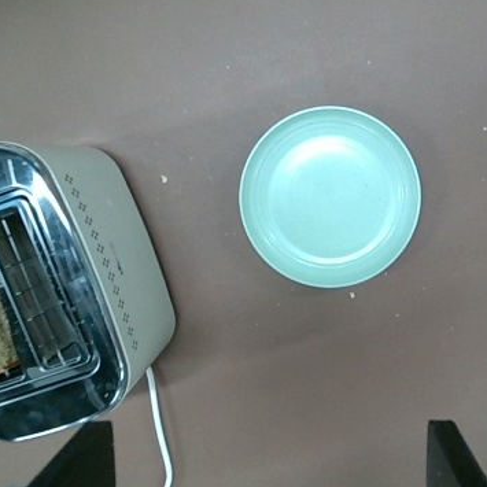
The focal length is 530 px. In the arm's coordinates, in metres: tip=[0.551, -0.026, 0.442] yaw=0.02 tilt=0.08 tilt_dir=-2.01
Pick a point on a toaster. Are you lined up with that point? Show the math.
Toaster: pixel (47, 217)
Where the gripper would land: (311, 223)
Gap right in the image ≈ -0.209 m
Gap up in the image ≈ 0.033 m
Image right, in the arm's axes = (cos(yaw), sin(yaw)) = (cos(0.02), sin(0.02)) = (1.000, 0.020)
Image up, in the arm's axes = (-sin(yaw), cos(yaw)) = (-0.020, 1.000)
Move = gap right × image right + gap up × image up = -0.209 × (1.000, 0.020) + 0.033 × (-0.020, 1.000) = (-0.210, 0.029) m
Target = tip + move = (0.551, -0.026) + (-0.210, 0.029) = (0.341, 0.003) m
Distance to move = √((-0.210)² + 0.029²) = 0.212 m
Lined up (within 0.02 m)? 0.212 ≥ 0.02, so no
